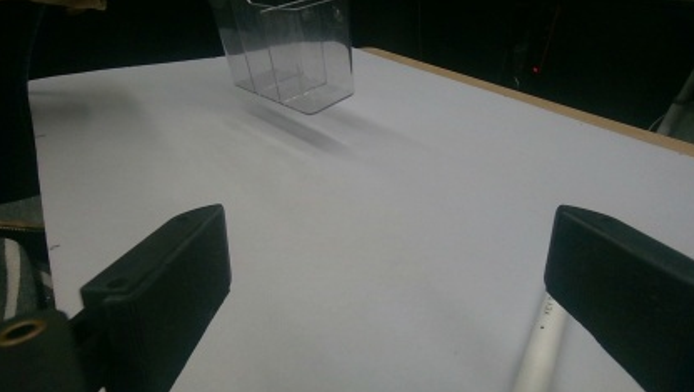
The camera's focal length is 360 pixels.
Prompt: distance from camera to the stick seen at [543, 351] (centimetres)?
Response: About 16.4 centimeters.

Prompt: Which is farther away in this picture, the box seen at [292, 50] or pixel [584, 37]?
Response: Pixel [584, 37].

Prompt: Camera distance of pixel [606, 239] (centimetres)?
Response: About 7.7 centimeters.

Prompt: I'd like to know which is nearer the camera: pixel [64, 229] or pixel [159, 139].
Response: Pixel [64, 229].

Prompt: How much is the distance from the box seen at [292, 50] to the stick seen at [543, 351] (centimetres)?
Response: About 27.1 centimeters.

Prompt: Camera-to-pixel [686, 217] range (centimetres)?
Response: About 26.4 centimeters.

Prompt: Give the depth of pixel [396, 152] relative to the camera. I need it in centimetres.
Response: About 34.2 centimeters.

